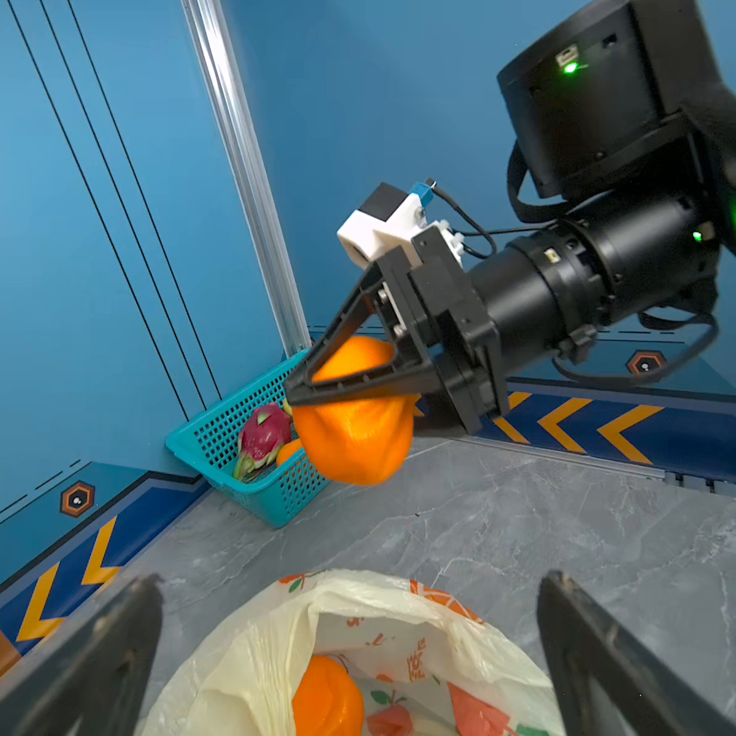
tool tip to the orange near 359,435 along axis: 10.2 centimetres
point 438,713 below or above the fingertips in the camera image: below
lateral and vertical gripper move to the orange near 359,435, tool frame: right: 0.6 centimetres, then down: 3.2 centimetres
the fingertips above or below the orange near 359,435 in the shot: below
